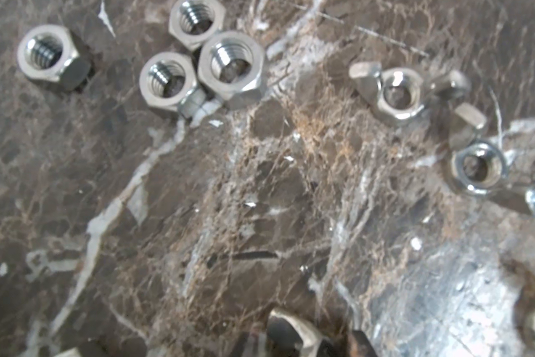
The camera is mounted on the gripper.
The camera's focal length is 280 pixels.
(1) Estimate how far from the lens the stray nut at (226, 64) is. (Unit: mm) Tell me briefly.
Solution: Measured from the camera, the stray nut at (226, 64) is 114 mm away.
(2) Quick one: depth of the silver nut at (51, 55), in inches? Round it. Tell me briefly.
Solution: The silver nut at (51, 55) has a depth from the camera of 4 in.
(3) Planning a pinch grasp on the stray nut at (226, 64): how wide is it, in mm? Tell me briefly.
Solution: The stray nut at (226, 64) is approximately 25 mm in width.
